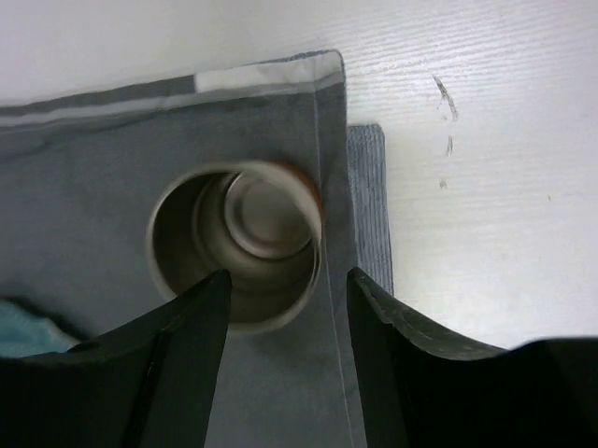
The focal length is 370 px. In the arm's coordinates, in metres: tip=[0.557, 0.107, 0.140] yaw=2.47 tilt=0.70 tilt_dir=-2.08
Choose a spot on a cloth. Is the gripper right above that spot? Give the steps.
Cloth: pixel (90, 161)
Where the gripper would land: (313, 229)
Offset right in the image ≈ -0.156 m
Offset up in the image ≈ 0.047 m
Image right, in the arm's axes = (cos(yaw), sin(yaw)) = (cos(2.47), sin(2.47)) = (-0.783, 0.622)
Image up, in the arm's axes = (-sin(yaw), cos(yaw)) = (-0.622, -0.783)
Move = offset right × image right + offset up × image up = -0.156 × (-0.783, 0.622) + 0.047 × (-0.622, -0.783) = (0.093, -0.134) m
Target = tip + move = (0.557, 0.107) + (0.093, -0.134) = (0.650, -0.027) m
Distance to move = √(0.093² + (-0.134)²) = 0.163 m
Lined up (within 0.02 m)? 0.163 ≥ 0.02, so no
